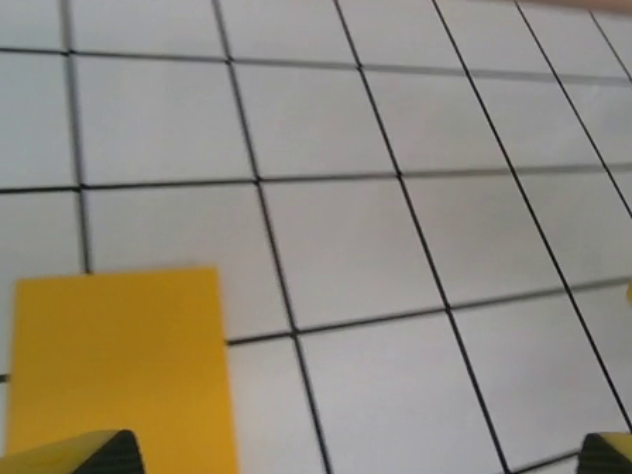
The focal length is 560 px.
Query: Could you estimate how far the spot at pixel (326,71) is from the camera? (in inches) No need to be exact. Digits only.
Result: 16
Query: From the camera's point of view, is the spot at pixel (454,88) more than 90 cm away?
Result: No.
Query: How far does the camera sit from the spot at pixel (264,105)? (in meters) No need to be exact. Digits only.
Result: 0.38
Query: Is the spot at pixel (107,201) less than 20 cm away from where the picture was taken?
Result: No.
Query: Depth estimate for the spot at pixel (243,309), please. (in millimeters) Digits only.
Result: 302
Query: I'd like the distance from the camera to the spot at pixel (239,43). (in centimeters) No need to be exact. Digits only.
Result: 40
